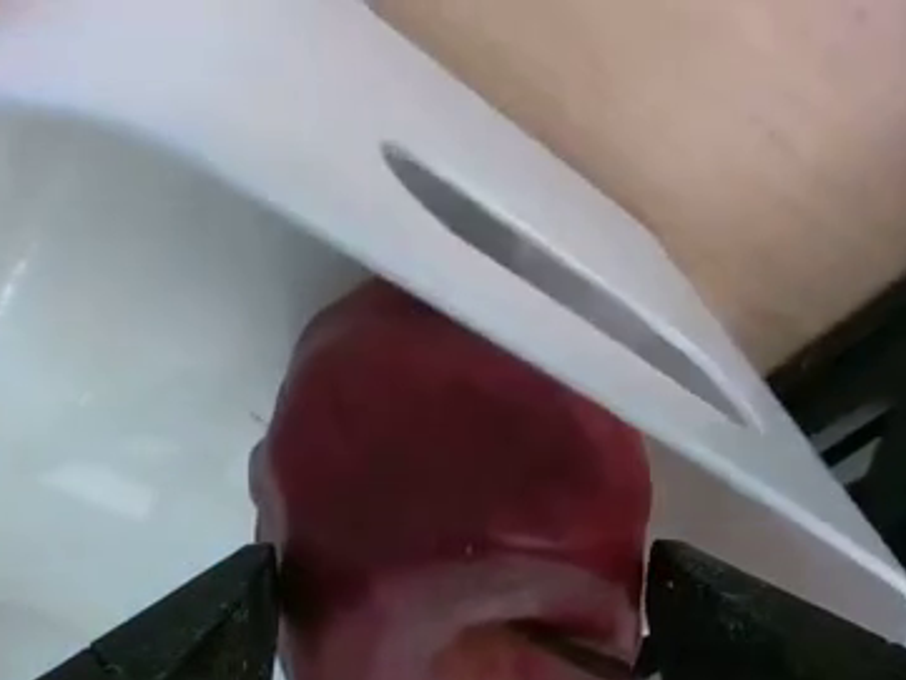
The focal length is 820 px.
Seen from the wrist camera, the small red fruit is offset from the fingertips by 0.004 m left.
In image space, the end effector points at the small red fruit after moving up.
